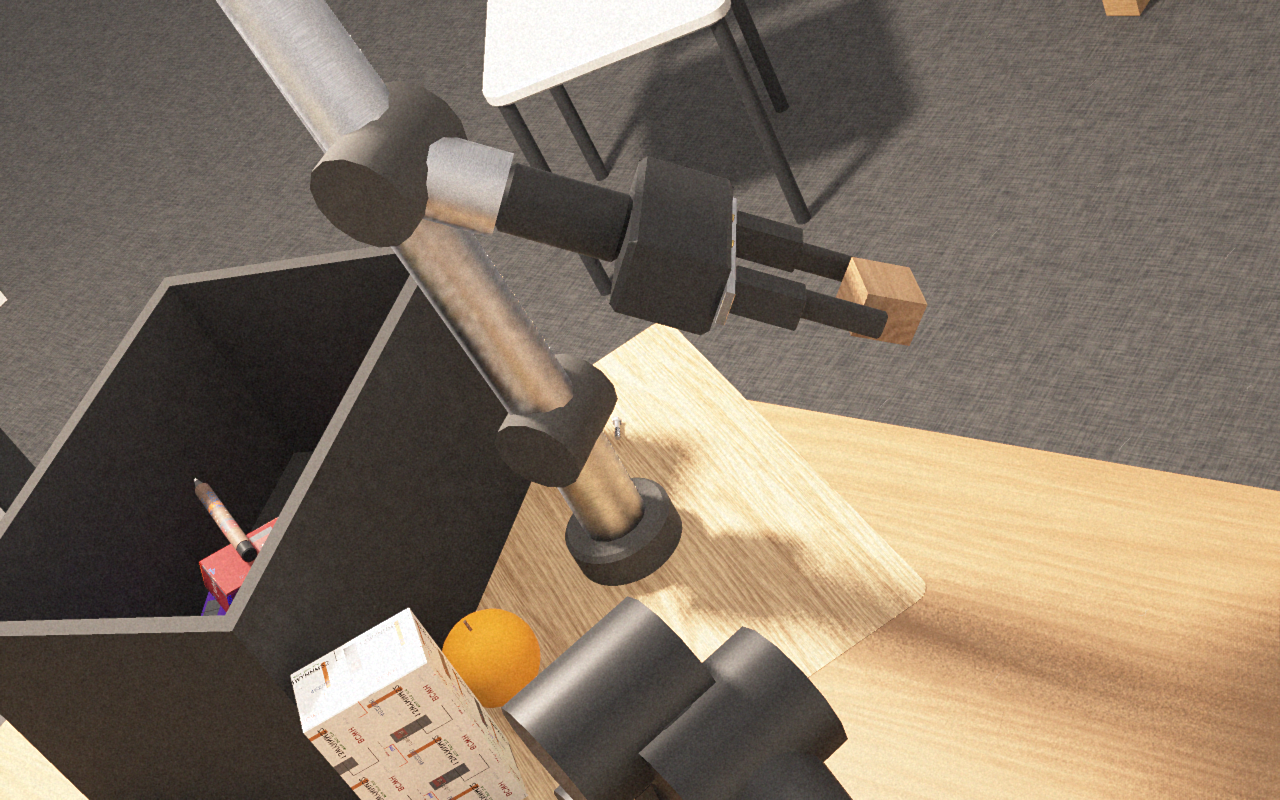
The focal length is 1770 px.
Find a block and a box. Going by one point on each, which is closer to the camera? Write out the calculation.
Block: at (885, 296), depth ≈ 106.8 cm
Box: at (403, 720), depth ≈ 119.0 cm
Comparison: 106.8 < 119.0
Answer: block
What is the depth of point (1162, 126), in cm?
292.0
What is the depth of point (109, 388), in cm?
148.4
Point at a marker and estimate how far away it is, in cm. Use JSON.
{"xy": [225, 522], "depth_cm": 147.4}
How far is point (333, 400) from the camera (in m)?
1.610
